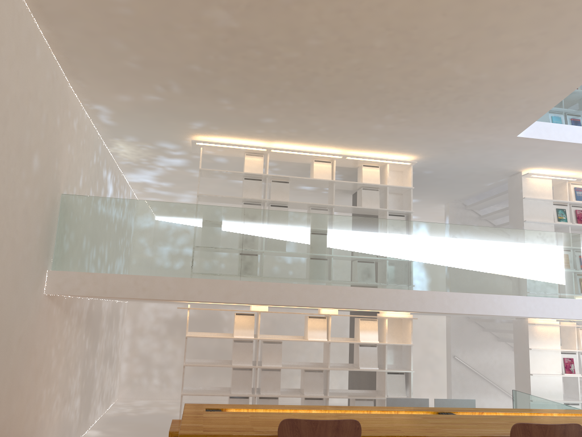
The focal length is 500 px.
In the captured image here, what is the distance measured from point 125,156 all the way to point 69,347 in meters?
2.85

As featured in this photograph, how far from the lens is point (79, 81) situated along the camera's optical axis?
16.3 feet

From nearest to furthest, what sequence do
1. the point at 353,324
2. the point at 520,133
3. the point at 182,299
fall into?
the point at 182,299, the point at 520,133, the point at 353,324

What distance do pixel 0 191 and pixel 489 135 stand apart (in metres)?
5.00

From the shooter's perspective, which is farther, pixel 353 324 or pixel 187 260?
pixel 353 324

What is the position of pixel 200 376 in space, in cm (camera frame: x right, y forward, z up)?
(-178, 989, -311)

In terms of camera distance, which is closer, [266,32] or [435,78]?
[266,32]

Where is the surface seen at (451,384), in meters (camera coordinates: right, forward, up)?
(2.78, 8.73, -2.87)

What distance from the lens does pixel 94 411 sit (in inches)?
293

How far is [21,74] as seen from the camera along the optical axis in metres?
3.79

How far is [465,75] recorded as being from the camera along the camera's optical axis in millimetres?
4649

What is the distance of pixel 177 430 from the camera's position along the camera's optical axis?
479cm

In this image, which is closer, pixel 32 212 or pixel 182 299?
pixel 32 212

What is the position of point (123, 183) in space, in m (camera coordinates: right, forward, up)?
(-2.82, 8.49, 0.59)

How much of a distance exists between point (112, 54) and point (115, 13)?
65cm

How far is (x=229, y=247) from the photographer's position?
520 cm

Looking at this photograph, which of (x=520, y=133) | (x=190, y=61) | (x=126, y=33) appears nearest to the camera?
(x=126, y=33)

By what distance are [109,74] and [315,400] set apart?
4390 mm

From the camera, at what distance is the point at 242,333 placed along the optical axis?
619 cm

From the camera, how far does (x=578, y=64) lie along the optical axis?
4424 mm

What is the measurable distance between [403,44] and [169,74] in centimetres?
218

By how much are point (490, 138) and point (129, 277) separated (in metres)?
4.36

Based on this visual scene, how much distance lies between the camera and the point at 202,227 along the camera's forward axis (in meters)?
5.19
